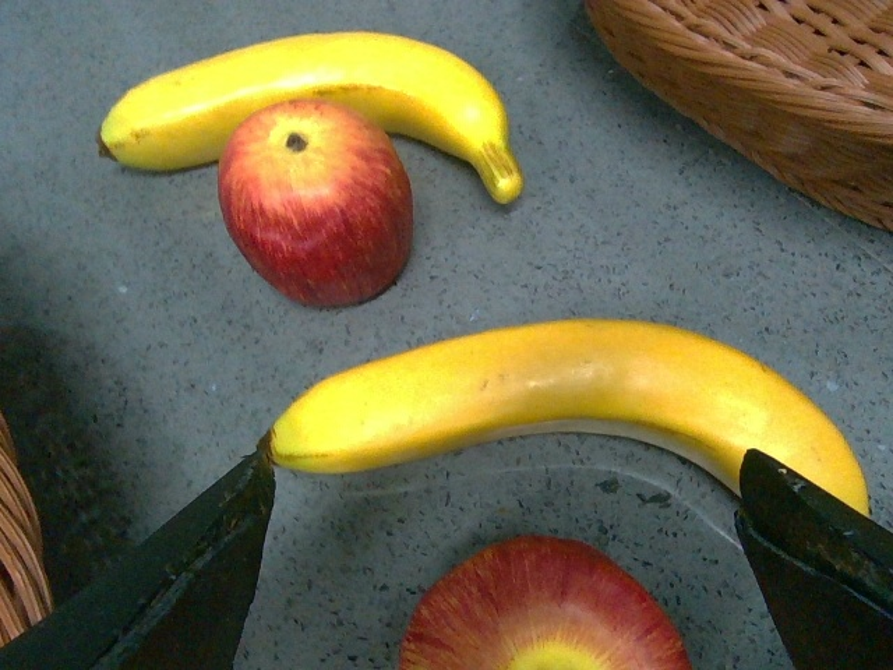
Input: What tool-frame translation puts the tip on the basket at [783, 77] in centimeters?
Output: The hand-frame displacement from the fingertips to the basket at [783, 77] is 10.6 cm to the right, 5.4 cm up and 13.1 cm forward.
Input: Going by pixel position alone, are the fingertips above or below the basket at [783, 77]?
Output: The fingertips appear below the basket at [783, 77] in the picture.
